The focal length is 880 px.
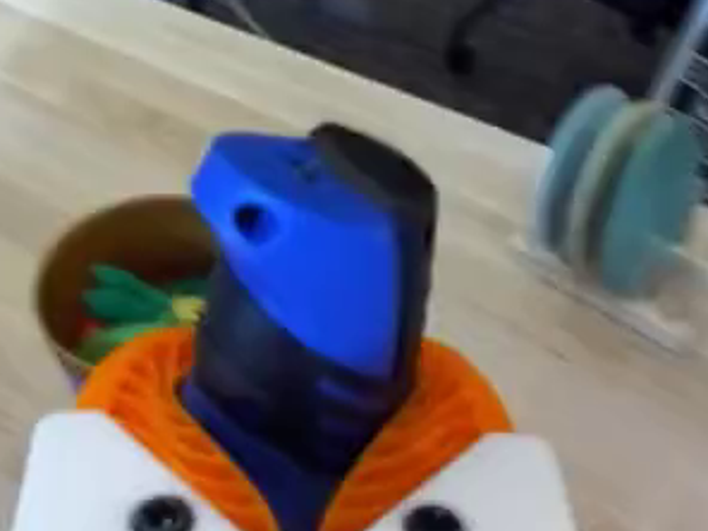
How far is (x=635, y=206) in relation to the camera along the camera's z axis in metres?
0.544

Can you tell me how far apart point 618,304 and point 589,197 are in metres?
0.083

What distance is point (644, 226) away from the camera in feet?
1.809

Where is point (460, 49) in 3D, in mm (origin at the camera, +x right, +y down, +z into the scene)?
(265, -549, 2267)

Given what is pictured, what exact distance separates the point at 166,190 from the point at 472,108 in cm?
154.4

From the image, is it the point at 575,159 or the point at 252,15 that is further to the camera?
the point at 252,15

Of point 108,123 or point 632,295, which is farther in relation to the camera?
point 108,123

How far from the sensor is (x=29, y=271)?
627mm

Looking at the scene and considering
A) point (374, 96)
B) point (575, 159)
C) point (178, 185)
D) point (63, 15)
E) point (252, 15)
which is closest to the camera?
point (575, 159)

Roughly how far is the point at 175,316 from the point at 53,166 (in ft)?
0.948

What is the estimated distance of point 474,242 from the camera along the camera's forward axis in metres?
0.651

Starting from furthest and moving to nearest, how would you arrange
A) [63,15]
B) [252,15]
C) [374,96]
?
[252,15]
[63,15]
[374,96]

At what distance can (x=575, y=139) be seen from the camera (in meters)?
0.560

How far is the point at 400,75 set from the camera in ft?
7.303

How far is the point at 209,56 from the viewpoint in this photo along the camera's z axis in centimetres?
81.1

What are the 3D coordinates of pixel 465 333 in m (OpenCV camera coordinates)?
(0.073, 0.046, 0.593)

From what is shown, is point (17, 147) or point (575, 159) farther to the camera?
point (17, 147)

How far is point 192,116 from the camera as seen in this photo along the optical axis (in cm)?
75.0

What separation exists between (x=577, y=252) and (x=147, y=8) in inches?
20.38

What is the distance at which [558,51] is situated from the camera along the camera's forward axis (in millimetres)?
2270

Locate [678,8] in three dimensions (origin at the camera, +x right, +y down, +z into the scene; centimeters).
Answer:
(59.2, -47.4, 168.3)

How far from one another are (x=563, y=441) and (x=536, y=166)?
25.1 cm

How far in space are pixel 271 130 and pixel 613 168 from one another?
299 mm
